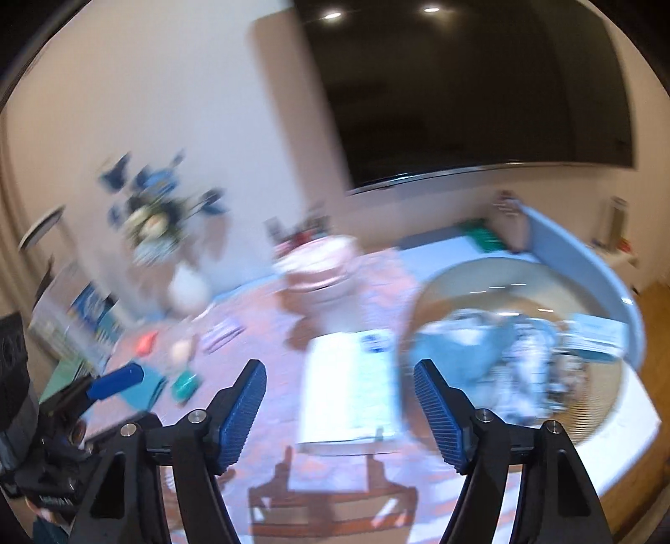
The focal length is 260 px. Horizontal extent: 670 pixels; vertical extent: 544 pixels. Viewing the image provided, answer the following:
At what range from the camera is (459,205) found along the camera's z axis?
0.511 meters

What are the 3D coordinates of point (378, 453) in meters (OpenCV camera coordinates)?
(0.041, 0.159, 0.226)

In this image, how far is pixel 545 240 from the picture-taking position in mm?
341

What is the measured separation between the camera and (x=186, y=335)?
0.486m

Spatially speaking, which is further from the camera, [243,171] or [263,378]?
[243,171]

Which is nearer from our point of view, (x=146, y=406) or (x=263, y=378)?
(x=263, y=378)

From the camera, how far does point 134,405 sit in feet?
1.098

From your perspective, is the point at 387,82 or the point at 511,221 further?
the point at 511,221

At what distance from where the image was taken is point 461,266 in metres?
0.314

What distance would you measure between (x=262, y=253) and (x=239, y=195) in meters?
0.143

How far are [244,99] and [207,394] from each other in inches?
20.40

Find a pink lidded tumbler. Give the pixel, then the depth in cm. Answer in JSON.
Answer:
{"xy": [318, 272], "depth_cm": 25.3}

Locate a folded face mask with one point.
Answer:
[595, 337]

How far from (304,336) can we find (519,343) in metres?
0.296

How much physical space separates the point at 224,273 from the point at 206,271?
49 mm

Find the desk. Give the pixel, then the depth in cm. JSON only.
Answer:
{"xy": [344, 473], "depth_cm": 22.0}

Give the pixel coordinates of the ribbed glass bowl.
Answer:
(590,411)

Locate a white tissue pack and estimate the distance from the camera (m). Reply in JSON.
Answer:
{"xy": [348, 393], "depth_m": 0.237}

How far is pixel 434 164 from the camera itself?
1.194ft

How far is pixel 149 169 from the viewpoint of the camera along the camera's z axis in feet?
1.278

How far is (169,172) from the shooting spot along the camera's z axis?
348 millimetres

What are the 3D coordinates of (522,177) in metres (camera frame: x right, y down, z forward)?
(0.447, -0.291, 0.459)
